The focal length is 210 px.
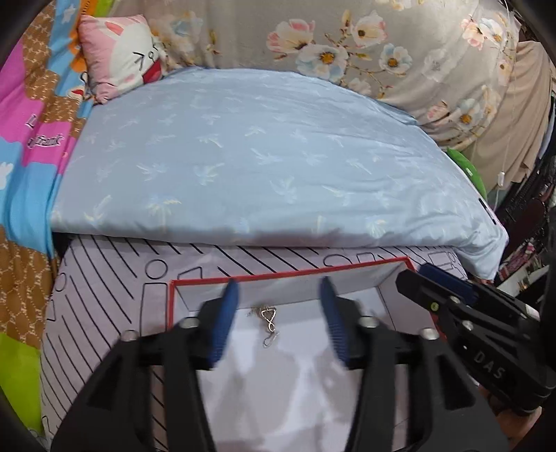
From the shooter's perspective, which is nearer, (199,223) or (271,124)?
(199,223)

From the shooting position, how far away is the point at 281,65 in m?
0.726

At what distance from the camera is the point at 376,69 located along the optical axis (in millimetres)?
702

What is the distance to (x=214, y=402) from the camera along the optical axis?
130 mm

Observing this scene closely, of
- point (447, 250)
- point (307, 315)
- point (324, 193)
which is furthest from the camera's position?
point (447, 250)

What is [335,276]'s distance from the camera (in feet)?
0.606

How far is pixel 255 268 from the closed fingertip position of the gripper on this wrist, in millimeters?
106

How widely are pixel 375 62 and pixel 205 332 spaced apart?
1.082 metres

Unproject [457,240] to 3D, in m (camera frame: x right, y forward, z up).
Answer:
(0.364, 0.320, -0.029)

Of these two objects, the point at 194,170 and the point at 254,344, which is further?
the point at 194,170

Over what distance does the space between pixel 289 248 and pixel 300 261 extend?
0.022 m

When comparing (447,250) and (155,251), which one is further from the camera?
(447,250)

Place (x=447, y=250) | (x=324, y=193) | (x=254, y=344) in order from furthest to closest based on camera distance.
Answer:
(x=447, y=250) → (x=324, y=193) → (x=254, y=344)

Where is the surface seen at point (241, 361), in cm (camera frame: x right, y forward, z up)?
(-3.3, 16.3, -12.2)

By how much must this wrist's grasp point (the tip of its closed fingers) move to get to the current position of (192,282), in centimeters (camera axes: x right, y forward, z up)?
(-6.3, 1.4, -0.6)

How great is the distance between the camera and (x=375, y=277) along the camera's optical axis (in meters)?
0.216

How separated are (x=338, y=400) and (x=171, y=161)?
1.161 ft

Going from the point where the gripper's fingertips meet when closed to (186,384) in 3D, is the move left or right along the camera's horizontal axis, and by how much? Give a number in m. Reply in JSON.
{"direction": "left", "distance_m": 0.027}

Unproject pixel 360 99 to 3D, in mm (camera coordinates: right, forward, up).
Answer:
(355, 754, 543)

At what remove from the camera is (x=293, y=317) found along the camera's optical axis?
20.2 cm

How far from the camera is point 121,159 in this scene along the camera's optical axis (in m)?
0.250

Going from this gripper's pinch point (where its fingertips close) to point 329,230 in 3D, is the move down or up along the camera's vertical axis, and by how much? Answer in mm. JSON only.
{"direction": "up", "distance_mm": 29}

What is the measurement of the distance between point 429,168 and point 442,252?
33.7 centimetres

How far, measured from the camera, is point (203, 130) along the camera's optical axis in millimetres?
341

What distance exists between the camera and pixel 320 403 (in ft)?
0.472

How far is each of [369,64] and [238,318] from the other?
1050 millimetres

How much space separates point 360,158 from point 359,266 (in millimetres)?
291
